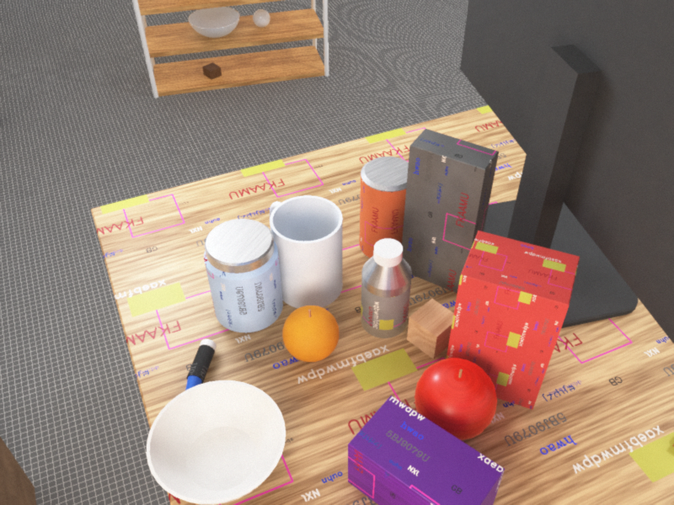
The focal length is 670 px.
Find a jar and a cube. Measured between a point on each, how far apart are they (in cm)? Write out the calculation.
Jar: at (243, 275), depth: about 69.8 cm
Cube: at (430, 328), depth: about 71.6 cm
Offset across the image: about 20.6 cm
Depth offset = 71.6 - 69.8 = 1.8 cm
Total distance = sqrt(offset across the image^2 + depth offset^2) = sqrt(20.6^2 + 1.8^2) = 20.7 cm
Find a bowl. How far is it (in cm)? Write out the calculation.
Position in the image: (216, 442)
Edges: (167, 490), (265, 393)
Apparent size = sqrt((265 - 167)^2 + (490 - 393)^2) = 138 px
Actual size: about 12.5 cm
Depth = focal length * actual size / apparent size = 670 * 12.5 / 138 = 60.7 cm
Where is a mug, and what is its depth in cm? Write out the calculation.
Position in the image: (310, 260)
Edges: (278, 252), (342, 250)
Apparent size = sqrt((342 - 278)^2 + (252 - 250)^2) = 64 px
Actual size: about 7.2 cm
Depth = focal length * actual size / apparent size = 670 * 7.2 / 64 = 75.4 cm
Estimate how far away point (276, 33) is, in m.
2.310
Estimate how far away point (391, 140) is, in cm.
103.9
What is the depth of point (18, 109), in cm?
226.9
